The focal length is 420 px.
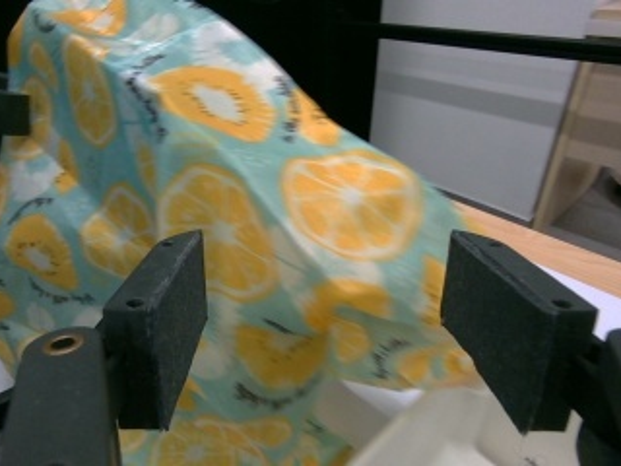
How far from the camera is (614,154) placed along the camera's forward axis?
128.0cm

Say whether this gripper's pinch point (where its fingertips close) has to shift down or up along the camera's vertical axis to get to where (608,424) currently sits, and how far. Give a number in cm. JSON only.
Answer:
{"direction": "down", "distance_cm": 2.3}

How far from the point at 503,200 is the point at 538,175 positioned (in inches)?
6.12

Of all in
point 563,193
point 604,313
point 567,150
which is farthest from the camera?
point 563,193

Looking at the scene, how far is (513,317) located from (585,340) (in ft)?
0.040

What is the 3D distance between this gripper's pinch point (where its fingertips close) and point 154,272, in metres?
0.045

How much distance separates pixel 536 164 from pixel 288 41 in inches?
36.69

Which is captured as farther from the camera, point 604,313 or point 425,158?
point 425,158

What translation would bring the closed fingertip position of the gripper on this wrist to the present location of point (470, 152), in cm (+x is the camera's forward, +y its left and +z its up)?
(145.3, -57.8, 30.1)

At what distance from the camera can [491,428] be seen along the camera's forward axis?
0.277 meters

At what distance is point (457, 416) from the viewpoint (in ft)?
0.894

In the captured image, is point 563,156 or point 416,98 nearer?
point 563,156

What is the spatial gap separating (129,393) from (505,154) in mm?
1595

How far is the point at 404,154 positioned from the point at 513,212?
48.1 centimetres

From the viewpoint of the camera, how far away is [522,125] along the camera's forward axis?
1.397 m

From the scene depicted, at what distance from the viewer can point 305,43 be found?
151.6 cm

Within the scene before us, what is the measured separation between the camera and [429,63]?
5.038 feet

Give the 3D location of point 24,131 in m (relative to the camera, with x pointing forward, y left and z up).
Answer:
(0.255, 0.180, 0.064)

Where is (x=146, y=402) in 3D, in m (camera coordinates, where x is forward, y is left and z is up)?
(0.074, 0.030, -0.031)

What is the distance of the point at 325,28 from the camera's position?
1394 mm

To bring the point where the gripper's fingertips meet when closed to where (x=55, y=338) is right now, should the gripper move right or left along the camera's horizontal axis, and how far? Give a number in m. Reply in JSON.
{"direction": "left", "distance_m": 0.045}

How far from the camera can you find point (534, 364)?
0.256 feet

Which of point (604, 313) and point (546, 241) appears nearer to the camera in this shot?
point (604, 313)

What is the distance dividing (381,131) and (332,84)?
40.9 centimetres

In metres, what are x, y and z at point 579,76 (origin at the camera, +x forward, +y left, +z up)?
(1.243, -0.769, 0.449)

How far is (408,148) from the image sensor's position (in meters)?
1.750

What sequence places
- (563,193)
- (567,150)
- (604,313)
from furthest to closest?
(563,193) → (567,150) → (604,313)
